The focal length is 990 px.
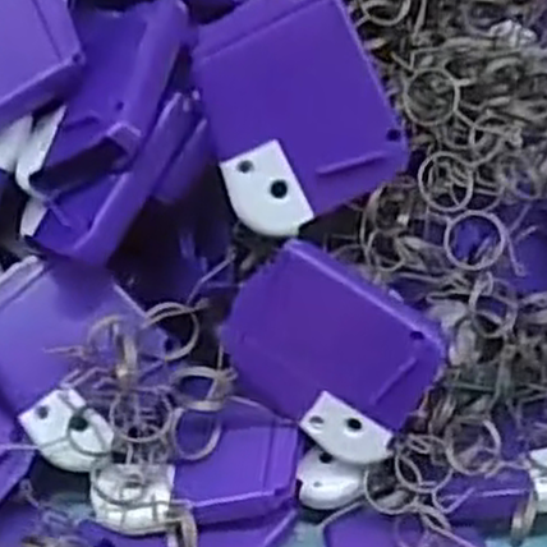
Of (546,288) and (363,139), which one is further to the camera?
(546,288)

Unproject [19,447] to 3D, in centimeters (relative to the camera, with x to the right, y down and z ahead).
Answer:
(-7.8, 5.4, 30.9)

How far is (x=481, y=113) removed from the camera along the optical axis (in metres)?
0.322

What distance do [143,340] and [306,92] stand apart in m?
0.089

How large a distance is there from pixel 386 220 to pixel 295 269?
3.5 cm

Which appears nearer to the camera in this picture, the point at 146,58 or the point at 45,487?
the point at 146,58

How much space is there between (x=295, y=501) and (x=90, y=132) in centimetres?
12.8

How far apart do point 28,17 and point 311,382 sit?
13.6cm

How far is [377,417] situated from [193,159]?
0.307 ft

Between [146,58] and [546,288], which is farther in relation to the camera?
[546,288]

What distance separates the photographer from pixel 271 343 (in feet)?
0.975

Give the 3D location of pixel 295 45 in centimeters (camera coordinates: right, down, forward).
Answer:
(0.6, -6.4, 28.0)

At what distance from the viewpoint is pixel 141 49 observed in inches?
11.33

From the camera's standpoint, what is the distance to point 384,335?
0.282m

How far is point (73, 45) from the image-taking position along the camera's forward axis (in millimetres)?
298

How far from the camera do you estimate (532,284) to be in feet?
1.039

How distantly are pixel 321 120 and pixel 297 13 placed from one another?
0.099ft

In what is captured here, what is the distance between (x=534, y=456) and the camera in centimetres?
31.0

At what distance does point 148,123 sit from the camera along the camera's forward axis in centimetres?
28.1

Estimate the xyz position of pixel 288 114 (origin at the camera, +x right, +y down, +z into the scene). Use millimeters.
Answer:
(4, -45, 283)

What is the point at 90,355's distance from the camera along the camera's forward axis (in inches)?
11.68
